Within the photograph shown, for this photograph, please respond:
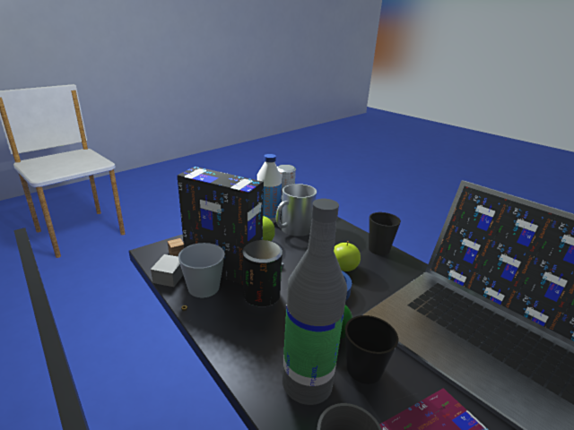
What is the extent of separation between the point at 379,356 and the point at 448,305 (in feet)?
0.87

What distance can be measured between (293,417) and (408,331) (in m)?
0.26

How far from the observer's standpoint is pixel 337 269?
461mm

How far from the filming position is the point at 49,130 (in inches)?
82.65

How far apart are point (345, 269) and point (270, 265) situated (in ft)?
0.69

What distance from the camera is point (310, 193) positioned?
97.8 cm

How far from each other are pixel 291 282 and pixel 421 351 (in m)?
0.29

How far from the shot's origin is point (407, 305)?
724 mm

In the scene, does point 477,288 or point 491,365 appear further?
point 477,288

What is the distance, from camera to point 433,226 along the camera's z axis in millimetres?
2562

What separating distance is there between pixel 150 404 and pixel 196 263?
812 millimetres

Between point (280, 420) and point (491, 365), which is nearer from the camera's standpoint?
point (280, 420)

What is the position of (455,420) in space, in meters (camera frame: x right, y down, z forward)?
(0.225, 0.278, 0.520)

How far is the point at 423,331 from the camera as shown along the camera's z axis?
2.188ft

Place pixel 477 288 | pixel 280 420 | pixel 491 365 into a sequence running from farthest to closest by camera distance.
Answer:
pixel 477 288
pixel 491 365
pixel 280 420

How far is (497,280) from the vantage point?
2.402 feet

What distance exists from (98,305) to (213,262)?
4.037 ft

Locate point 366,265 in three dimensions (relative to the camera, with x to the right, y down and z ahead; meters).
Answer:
(0.178, 0.116, 0.857)

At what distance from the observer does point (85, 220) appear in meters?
2.39

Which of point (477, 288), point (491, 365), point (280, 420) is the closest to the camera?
point (280, 420)

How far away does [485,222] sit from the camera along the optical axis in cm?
74.3

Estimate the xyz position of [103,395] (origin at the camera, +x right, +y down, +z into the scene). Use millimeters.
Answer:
(-656, 647, 1286)
